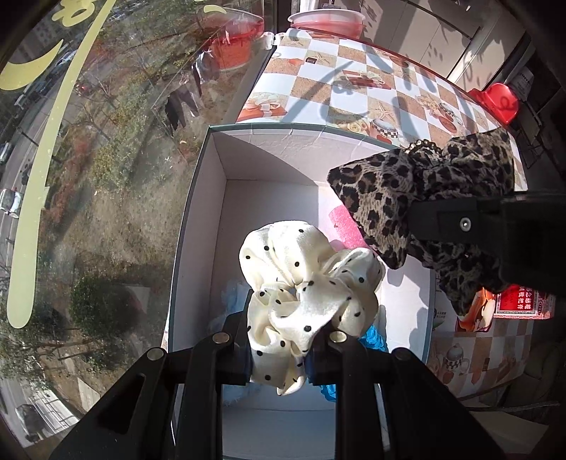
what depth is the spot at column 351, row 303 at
8.0 cm
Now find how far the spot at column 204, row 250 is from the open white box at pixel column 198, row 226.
3.3 cm
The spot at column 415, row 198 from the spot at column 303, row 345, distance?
8.0 cm
